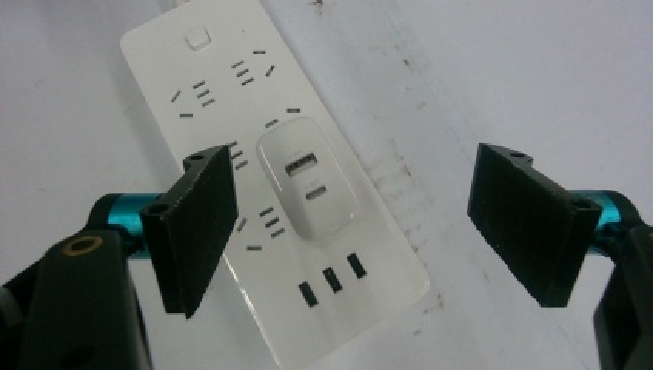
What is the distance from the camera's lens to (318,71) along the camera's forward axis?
0.23m

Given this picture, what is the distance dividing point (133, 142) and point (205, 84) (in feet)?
0.23

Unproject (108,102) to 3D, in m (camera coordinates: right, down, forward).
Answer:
(-0.146, -0.055, 0.223)

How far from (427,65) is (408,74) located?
0.047ft

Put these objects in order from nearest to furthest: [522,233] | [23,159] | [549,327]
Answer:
1. [522,233]
2. [549,327]
3. [23,159]

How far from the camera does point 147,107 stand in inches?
8.72

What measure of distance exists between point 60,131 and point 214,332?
166 millimetres

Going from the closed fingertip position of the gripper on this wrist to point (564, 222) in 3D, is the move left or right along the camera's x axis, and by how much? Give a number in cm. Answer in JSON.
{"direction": "right", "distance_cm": 4.4}

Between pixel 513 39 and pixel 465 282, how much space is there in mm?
166

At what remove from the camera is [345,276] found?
16.8 cm

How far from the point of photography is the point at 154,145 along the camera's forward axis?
216 millimetres

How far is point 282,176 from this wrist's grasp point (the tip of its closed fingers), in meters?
0.07

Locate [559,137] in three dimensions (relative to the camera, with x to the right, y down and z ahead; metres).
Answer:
(0.149, -0.030, 0.212)

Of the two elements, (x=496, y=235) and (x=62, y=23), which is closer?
(x=496, y=235)

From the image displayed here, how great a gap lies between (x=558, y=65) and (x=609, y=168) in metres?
0.07

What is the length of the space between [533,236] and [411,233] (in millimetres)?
119

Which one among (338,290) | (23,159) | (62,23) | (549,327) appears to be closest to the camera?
(338,290)

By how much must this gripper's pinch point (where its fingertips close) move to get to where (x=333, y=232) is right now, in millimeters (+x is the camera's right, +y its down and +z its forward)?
(-5, 18, 60)

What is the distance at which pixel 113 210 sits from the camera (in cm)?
8.1

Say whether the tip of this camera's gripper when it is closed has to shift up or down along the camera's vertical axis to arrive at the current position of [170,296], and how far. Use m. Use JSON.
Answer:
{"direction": "down", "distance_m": 0.019}

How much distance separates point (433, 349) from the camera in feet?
0.62

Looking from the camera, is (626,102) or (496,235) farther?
(626,102)

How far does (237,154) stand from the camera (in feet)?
0.60

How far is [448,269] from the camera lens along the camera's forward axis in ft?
0.65

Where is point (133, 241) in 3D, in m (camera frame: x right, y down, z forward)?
(-0.045, 0.013, 0.078)

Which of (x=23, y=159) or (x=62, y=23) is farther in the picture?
(x=62, y=23)

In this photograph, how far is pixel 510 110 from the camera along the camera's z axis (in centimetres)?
21.6
